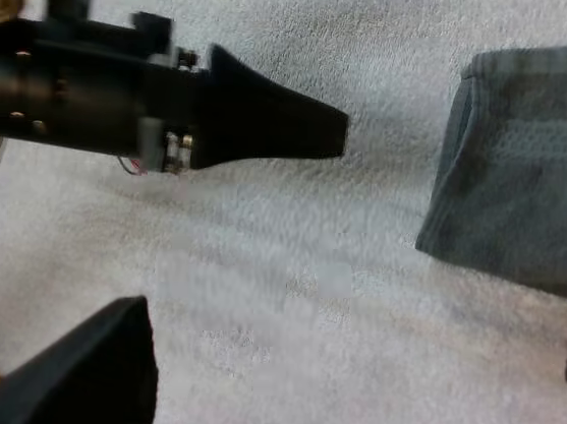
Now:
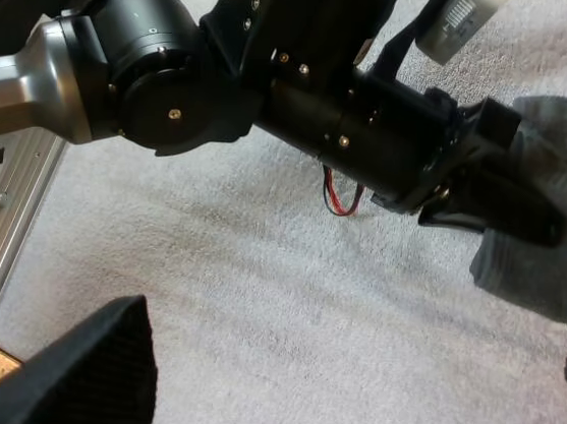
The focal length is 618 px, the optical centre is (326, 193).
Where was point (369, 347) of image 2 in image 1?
[335, 333]
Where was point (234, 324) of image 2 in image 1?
[194, 316]
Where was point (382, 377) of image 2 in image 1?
[350, 364]
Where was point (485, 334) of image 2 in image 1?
[454, 314]
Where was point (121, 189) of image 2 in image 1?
[68, 177]
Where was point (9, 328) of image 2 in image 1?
out of view
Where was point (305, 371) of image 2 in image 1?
[270, 361]
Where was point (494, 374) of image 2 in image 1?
[465, 356]
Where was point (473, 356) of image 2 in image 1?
[443, 337]
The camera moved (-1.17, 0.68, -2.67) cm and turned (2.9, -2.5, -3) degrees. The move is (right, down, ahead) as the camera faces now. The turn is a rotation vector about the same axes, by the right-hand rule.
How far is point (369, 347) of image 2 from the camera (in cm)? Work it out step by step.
Same point in image 1: (335, 333)
Lens distortion: small
Corrected for the turn = (335, 333) rotated by (-2.9, 2.5, 3) degrees = (354, 367)
Shift in y = 367 - 347 = 20 px
Pixels from centre = 367 - 193 = 174 px
Depth = (focal length * move down - pixels from centre * move ahead) / shift = (618 * 0.68 - 174 * (-2.67)) / 20 = (420.24 - (-464.58)) / 20 = 884.82 / 20 = 44.2 cm
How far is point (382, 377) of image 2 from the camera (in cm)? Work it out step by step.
Same point in image 1: (350, 364)
Lens distortion: small
Corrected for the turn = (350, 364) rotated by (-2.9, 2.5, 3) degrees = (368, 400)
Shift in y = 400 - 377 = 23 px
Pixels from centre = 400 - 193 = 207 px
Depth = (focal length * move down - pixels from centre * move ahead) / shift = (618 * 0.68 - 207 * (-2.67)) / 23 = (420.24 - (-552.69)) / 23 = 972.93 / 23 = 42.3 cm
